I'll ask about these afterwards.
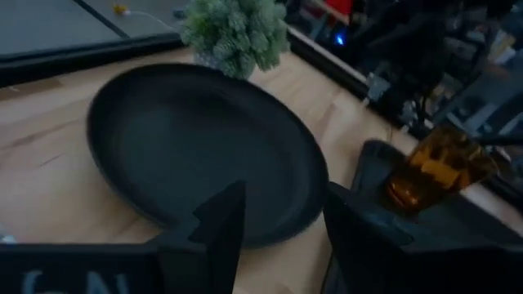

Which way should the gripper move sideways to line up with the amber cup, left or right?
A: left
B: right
B
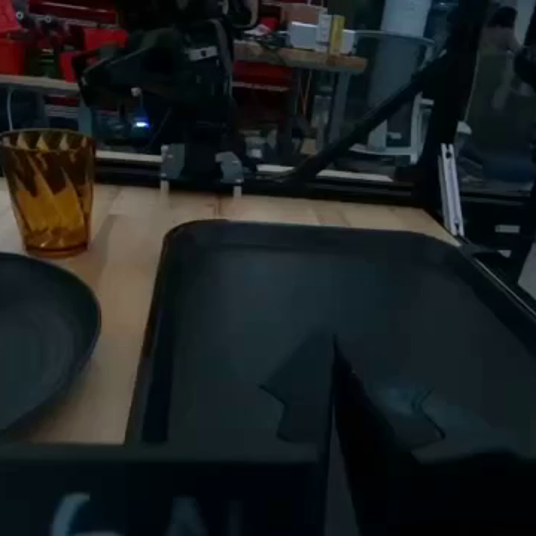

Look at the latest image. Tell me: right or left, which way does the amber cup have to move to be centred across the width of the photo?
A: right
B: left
A
